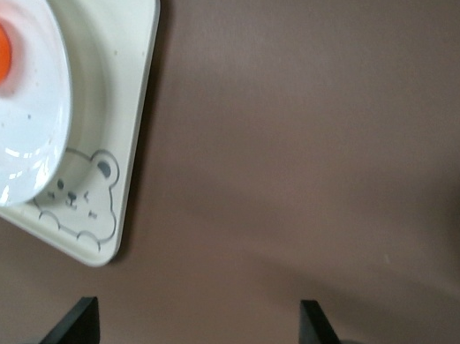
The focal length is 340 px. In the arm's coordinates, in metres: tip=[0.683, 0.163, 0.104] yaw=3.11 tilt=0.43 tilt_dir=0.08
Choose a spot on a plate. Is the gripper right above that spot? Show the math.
Plate: at (20, 129)
Going straight down, the gripper lands at: (269, 238)
Error right in the picture: about -0.266 m
Error up in the picture: about 0.085 m
Picture right, in the arm's axes = (cos(yaw), sin(yaw)) = (cos(3.11), sin(3.11)) = (-1.000, 0.032)
Picture up, in the arm's axes = (-sin(yaw), cos(yaw)) = (-0.032, -1.000)
Move = error right * picture right + error up * picture up = -0.266 * (-1.000, 0.032) + 0.085 * (-0.032, -1.000) = (0.263, -0.094) m
New position = tip + move = (0.683, 0.163) + (0.263, -0.094) = (0.946, 0.069) m
Distance to move = sqrt(0.263^2 + (-0.094)^2) = 0.279 m
Lined up (within 0.02 m)? 0.279 >= 0.02, so no
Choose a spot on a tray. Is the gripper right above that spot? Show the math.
Tray: at (117, 102)
Going straight down, the gripper lands at: (269, 238)
Error right in the picture: about -0.134 m
Error up in the picture: about 0.107 m
Picture right, in the arm's axes = (cos(yaw), sin(yaw)) = (cos(3.11), sin(3.11)) = (-1.000, 0.032)
Picture up, in the arm's axes = (-sin(yaw), cos(yaw)) = (-0.032, -1.000)
Move = error right * picture right + error up * picture up = -0.134 * (-1.000, 0.032) + 0.107 * (-0.032, -1.000) = (0.131, -0.111) m
New position = tip + move = (0.683, 0.163) + (0.131, -0.111) = (0.814, 0.052) m
Distance to move = sqrt(0.131^2 + (-0.111)^2) = 0.172 m
Lined up (within 0.02 m)? 0.172 >= 0.02, so no
